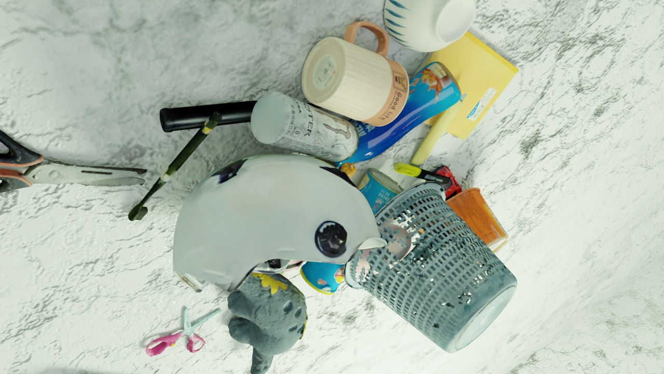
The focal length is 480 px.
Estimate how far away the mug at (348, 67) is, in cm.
57.0
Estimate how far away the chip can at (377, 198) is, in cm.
77.2
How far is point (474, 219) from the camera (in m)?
0.867
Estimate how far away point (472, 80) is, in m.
0.728
